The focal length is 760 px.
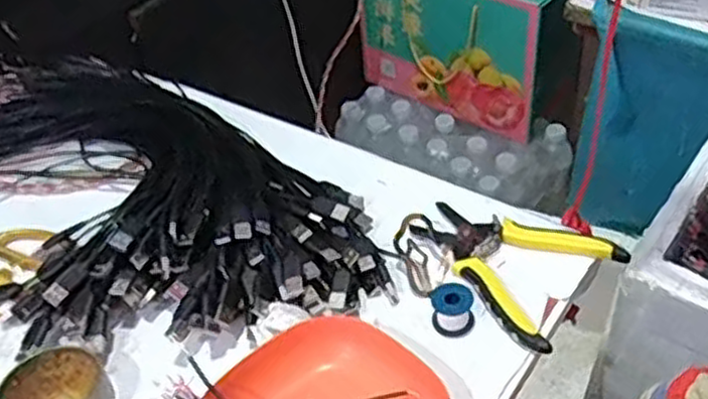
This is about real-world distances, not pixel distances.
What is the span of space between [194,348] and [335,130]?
0.718m

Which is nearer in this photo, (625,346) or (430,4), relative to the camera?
(625,346)

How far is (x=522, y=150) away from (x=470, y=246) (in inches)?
22.67

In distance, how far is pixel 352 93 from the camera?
1.269 metres

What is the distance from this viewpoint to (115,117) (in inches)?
28.51

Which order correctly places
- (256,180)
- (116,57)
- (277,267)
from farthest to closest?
(116,57), (256,180), (277,267)

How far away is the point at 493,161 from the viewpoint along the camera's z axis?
3.696ft

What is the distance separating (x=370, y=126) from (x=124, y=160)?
574 mm

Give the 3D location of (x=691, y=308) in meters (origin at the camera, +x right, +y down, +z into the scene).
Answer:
(0.263, 0.086, 0.566)

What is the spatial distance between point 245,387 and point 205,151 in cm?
22.5

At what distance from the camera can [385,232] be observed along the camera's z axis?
0.629m

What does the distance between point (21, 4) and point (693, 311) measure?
690 mm

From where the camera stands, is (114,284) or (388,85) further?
(388,85)

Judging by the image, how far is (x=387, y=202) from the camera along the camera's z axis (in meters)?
0.650

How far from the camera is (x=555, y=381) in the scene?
1.065 metres

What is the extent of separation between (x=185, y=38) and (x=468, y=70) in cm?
48.9

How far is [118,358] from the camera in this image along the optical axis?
55.2 cm

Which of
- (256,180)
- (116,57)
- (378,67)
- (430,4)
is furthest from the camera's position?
(378,67)

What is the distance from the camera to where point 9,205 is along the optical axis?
2.266 feet

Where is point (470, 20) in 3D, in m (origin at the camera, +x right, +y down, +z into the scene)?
(0.167, -0.256, 1.067)

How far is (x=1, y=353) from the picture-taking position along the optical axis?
1.858ft

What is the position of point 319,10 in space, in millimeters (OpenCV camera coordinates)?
(-46, -264, 1066)

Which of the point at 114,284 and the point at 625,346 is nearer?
the point at 114,284
